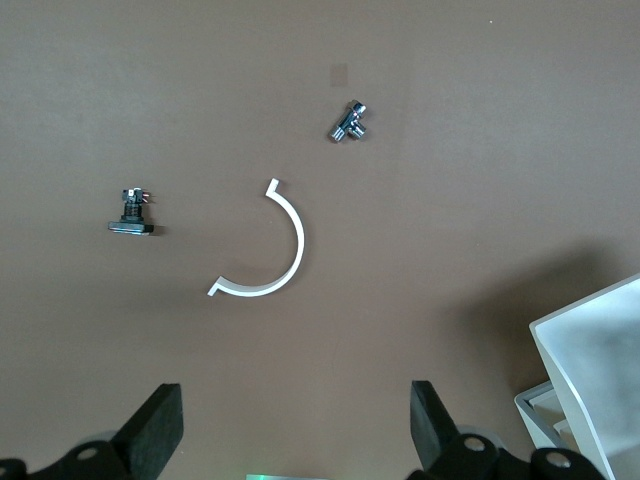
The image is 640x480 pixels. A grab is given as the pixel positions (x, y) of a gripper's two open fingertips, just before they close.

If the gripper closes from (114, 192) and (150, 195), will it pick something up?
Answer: Yes

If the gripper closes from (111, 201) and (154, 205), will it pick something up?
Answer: Yes

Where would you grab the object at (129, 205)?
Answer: [[102, 227], [156, 212]]

